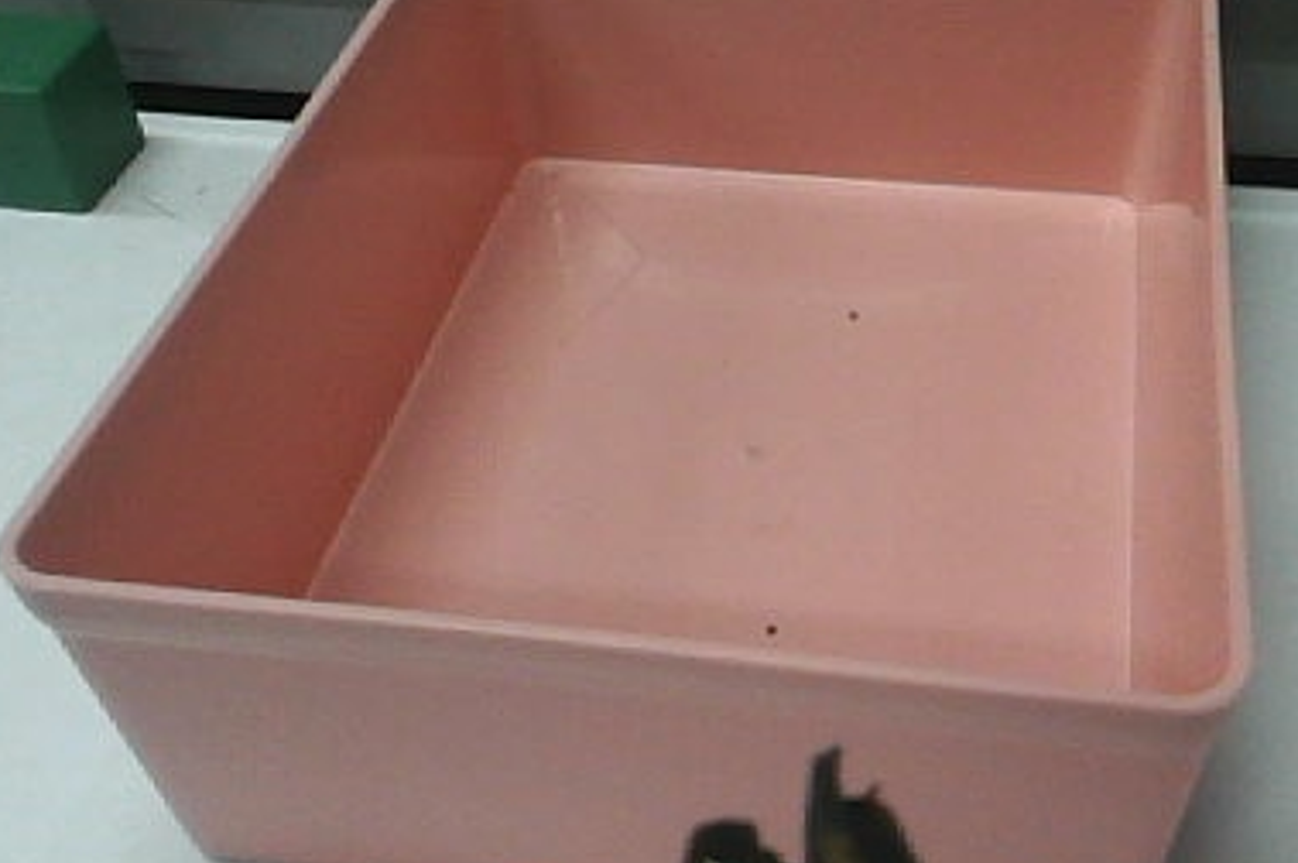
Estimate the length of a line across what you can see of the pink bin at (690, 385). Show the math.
Physical span ≈ 23.5 cm
Edges: (111, 390), (1233, 440)
Span in the image = √((1233 − 111)² + (440 − 390)²) = 1123 px
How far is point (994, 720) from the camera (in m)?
0.303
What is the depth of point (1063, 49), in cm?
54.6
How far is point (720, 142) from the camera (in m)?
0.590
